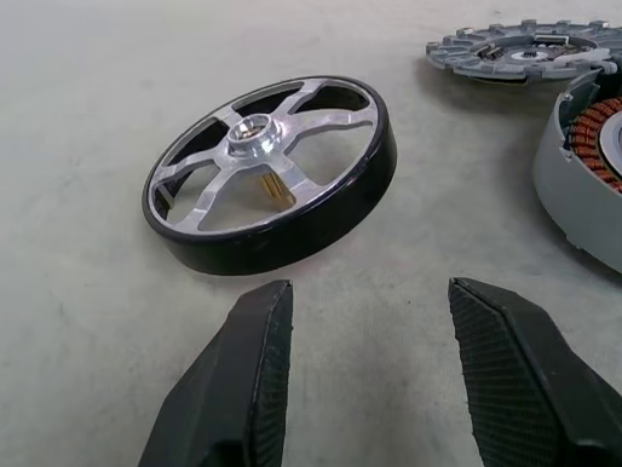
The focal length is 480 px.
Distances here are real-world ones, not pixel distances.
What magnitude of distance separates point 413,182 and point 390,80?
0.235 ft

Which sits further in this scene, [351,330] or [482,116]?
[482,116]

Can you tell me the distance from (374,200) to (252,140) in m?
0.043

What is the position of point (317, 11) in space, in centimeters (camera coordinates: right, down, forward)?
(0.4, -13.0, 28.2)

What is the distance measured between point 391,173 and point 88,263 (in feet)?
0.342

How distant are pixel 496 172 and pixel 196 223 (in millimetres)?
110

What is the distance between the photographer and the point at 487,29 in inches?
9.09

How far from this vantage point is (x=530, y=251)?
149 millimetres

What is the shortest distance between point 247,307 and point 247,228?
3.8 cm

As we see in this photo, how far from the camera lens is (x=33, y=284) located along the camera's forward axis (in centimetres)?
15.7

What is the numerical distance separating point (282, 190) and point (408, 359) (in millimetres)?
67

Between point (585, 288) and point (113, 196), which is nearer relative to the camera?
point (585, 288)

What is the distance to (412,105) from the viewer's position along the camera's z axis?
0.207 metres

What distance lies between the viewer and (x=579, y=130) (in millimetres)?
155

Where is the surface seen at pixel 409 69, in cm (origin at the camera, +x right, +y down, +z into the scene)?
(4.7, -7.8, 22.9)

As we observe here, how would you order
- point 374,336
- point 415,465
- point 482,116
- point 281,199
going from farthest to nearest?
point 482,116 → point 281,199 → point 374,336 → point 415,465

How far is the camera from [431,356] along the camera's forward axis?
4.95 inches

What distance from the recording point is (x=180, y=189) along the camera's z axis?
180mm

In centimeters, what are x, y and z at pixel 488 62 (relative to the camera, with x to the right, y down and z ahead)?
(7.3, -7.0, 19.6)

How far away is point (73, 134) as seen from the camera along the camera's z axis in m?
0.213

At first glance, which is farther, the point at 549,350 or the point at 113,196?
the point at 113,196

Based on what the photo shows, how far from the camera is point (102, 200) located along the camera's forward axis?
7.14 inches

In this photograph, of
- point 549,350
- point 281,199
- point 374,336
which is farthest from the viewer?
point 281,199
